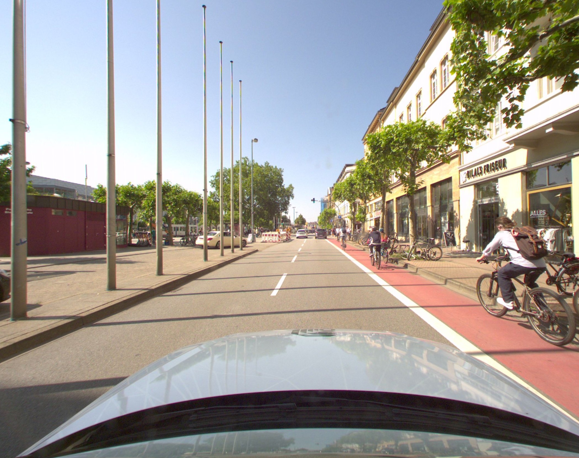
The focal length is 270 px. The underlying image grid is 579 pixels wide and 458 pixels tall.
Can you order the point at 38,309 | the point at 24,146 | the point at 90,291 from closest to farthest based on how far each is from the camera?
the point at 24,146, the point at 38,309, the point at 90,291

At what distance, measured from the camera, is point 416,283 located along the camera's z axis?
286 inches

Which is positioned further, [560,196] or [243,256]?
[243,256]

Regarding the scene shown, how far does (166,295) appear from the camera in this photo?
6.77m

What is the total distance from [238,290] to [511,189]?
12784 mm

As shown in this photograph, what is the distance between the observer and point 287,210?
61.4 metres

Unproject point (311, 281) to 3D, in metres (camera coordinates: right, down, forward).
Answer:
(0.63, 1.46, 7.51)

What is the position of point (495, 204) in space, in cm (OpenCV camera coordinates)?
(1135, -131, 1392)

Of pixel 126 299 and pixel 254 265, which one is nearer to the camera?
pixel 126 299

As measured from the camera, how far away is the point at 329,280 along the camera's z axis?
7.78 m

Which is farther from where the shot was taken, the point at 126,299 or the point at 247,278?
the point at 247,278

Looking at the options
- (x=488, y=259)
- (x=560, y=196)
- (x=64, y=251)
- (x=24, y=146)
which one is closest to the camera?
(x=488, y=259)

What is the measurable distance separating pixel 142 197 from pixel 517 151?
92.1 ft

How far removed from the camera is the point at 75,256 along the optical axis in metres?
15.1

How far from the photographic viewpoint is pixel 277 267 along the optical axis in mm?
10590

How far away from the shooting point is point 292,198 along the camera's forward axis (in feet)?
209

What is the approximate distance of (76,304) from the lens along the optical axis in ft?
17.9

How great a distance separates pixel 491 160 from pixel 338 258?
9.26 metres

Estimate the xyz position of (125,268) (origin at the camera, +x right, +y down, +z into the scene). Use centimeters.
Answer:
(-630, 149, 1093)

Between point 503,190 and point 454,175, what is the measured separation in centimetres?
453

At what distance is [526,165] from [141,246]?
26.7 metres

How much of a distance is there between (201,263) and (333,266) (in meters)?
5.47

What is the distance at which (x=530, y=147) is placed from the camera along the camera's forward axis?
1028 cm
